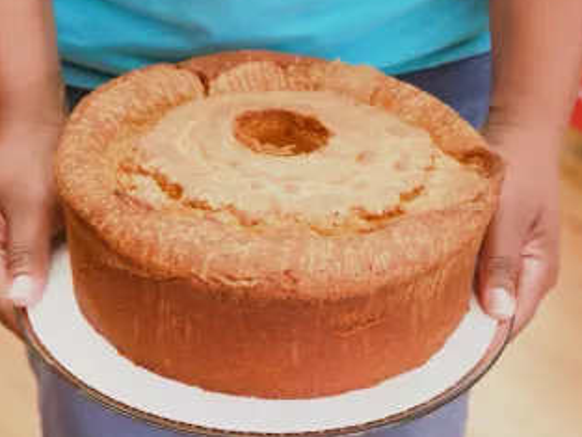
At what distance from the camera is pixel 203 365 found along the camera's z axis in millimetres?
744

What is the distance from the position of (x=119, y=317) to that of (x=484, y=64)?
0.33 metres

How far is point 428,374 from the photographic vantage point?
29.7 inches

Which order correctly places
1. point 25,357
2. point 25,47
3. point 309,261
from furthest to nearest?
point 25,357
point 25,47
point 309,261

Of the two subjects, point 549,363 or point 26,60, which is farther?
point 549,363

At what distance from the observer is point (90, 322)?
2.54 ft

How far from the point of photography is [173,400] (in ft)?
2.40

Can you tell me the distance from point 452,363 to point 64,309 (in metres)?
0.22

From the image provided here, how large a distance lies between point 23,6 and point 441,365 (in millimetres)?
320

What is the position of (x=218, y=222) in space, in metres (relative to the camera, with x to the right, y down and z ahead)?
(-0.04, 0.00, 0.72)

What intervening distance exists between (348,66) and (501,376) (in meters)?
1.09

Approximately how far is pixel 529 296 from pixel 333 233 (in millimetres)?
163

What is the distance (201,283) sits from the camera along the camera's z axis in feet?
2.32

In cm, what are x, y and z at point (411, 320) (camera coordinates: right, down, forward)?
(6, 5, 74)

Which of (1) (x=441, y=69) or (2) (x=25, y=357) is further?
(2) (x=25, y=357)

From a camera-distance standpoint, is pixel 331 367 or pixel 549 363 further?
pixel 549 363

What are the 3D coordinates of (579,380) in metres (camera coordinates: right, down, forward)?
(0.38, 0.21, 1.84)

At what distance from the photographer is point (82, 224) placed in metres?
0.73

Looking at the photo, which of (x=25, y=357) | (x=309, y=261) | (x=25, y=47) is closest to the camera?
(x=309, y=261)

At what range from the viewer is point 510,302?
31.1 inches

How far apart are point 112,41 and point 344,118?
173mm

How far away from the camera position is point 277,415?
73cm

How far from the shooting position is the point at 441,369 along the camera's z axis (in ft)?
2.49
